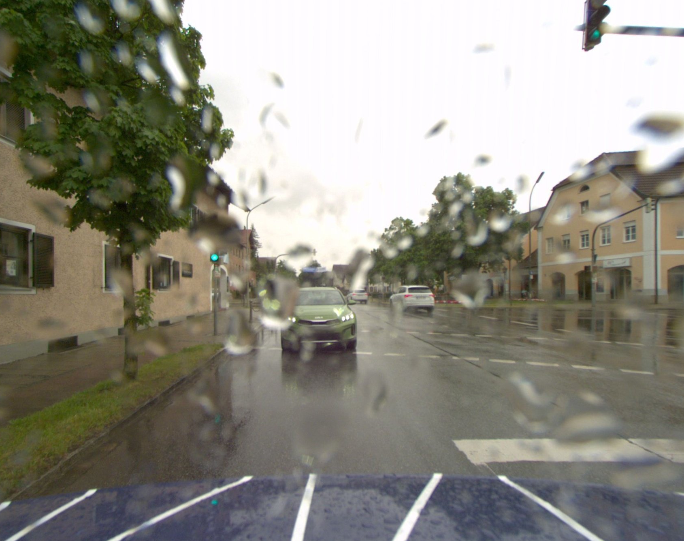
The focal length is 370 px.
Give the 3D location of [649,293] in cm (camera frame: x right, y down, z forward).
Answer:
(2292, 181, 2973)

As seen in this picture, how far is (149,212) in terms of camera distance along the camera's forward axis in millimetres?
4620

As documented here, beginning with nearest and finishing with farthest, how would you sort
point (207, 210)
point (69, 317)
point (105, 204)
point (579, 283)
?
1. point (105, 204)
2. point (69, 317)
3. point (207, 210)
4. point (579, 283)

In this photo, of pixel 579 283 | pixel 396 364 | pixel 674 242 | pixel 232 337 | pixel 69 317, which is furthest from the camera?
pixel 579 283

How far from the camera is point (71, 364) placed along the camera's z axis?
712 cm

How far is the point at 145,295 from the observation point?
1196 centimetres

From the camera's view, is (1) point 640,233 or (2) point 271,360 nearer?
(2) point 271,360

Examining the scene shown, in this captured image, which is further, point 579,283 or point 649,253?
point 579,283

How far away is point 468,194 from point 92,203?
37316 millimetres

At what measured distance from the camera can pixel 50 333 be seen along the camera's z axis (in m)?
7.64

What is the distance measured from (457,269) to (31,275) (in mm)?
35823

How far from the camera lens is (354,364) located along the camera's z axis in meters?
7.65

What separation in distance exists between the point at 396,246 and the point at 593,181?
30307 mm

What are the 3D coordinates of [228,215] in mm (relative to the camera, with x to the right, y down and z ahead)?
(-7188, -3373, 22516)

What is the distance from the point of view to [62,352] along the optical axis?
314 inches

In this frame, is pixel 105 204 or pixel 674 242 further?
pixel 674 242

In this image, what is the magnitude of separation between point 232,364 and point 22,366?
4.12m

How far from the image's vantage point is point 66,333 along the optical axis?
8.13m

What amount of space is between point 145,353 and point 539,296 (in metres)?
42.2

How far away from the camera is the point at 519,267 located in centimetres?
4580

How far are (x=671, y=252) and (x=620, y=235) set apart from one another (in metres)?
3.63

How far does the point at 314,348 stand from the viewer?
795 centimetres

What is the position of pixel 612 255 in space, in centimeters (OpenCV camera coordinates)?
(2246, -117, 3304)
